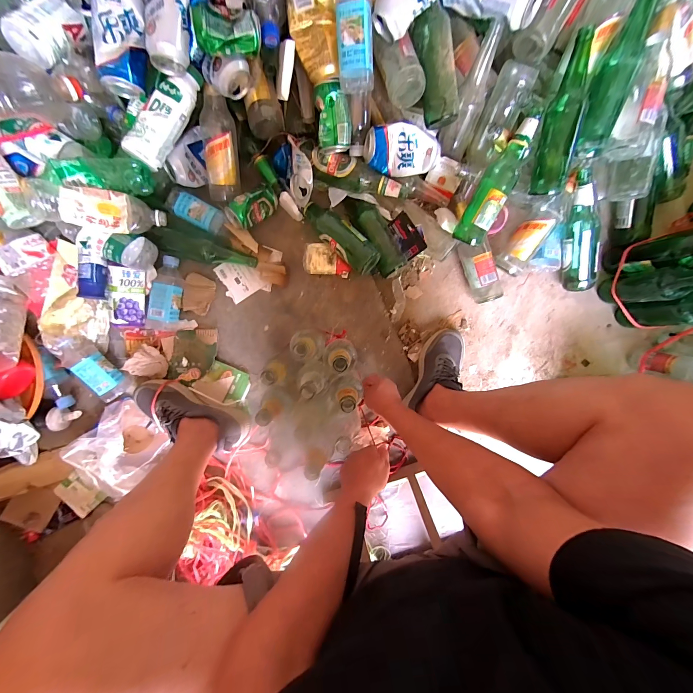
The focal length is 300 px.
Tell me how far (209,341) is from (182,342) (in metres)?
0.068

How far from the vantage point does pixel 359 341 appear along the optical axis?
0.756 metres

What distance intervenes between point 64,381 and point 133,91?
2.095 ft

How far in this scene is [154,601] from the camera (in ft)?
1.021

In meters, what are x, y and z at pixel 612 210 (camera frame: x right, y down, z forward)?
(0.652, -0.334, 0.738)

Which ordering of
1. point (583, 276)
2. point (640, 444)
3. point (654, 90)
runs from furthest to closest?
point (583, 276) > point (654, 90) > point (640, 444)

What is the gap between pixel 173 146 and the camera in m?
0.586

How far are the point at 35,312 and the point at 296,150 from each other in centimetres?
66.0

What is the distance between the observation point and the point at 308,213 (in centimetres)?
69.0

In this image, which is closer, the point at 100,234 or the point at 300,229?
the point at 100,234

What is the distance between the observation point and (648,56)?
0.564m

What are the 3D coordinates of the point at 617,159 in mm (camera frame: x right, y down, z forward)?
(588, -406, 653)

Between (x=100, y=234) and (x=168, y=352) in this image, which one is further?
(x=168, y=352)

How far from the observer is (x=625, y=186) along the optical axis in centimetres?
65.1

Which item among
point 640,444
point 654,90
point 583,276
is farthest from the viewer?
point 583,276

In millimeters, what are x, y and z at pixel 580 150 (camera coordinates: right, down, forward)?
(466, -389, 600)

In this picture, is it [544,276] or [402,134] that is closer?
[402,134]

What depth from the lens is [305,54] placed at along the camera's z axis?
54.3 centimetres

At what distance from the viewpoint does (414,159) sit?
648mm

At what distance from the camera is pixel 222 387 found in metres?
0.741

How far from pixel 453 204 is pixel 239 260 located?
528mm

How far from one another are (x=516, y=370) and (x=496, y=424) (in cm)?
37.4

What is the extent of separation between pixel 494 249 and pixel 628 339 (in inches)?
16.59
